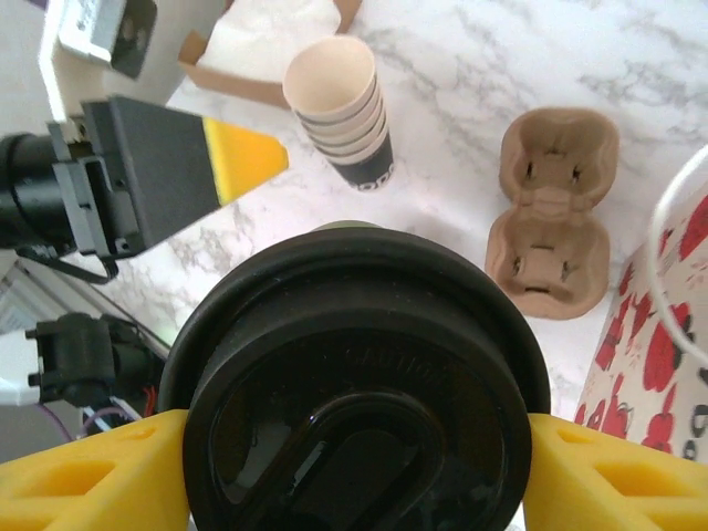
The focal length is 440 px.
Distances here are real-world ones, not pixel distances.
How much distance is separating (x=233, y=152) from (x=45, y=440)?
0.61 meters

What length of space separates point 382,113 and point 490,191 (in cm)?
16.4

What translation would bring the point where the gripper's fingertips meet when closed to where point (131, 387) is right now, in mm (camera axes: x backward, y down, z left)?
(-420, 105, 265)

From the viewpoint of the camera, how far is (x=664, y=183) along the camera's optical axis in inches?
18.02

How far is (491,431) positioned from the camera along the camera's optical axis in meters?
0.08

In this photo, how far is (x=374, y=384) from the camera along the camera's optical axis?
0.264 ft

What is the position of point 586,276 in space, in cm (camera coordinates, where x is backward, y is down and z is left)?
(-39.5, 0.6, -21.3)

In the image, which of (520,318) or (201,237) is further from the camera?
(201,237)

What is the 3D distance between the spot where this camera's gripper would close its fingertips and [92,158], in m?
0.16

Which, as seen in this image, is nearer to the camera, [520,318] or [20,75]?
[520,318]

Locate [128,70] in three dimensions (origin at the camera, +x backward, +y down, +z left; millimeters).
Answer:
(-226, -104, 118)

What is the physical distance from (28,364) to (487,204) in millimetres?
500

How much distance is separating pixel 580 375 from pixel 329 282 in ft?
1.39

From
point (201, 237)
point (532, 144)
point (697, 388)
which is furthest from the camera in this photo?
point (201, 237)

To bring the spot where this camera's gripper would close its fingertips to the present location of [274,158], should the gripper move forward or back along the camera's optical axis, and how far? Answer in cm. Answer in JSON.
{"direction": "forward", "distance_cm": 9.9}

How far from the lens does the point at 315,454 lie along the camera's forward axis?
8.2 centimetres

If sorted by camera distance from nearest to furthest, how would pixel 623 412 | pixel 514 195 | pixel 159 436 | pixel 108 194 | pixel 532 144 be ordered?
pixel 159 436 < pixel 108 194 < pixel 623 412 < pixel 514 195 < pixel 532 144

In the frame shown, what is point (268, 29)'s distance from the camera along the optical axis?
650 mm

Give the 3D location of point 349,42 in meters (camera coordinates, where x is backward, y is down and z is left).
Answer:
(-0.397, -0.208, 0.004)

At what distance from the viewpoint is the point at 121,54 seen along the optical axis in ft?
0.69

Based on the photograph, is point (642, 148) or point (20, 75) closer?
point (642, 148)

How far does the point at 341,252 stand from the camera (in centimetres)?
8.6

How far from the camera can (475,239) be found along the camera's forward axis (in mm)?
494

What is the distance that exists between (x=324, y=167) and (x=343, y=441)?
0.52 meters

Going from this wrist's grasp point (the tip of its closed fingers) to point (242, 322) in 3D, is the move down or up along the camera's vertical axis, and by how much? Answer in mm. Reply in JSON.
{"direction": "up", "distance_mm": 25}

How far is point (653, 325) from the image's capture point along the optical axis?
290 millimetres

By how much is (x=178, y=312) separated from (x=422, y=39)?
49.6 centimetres
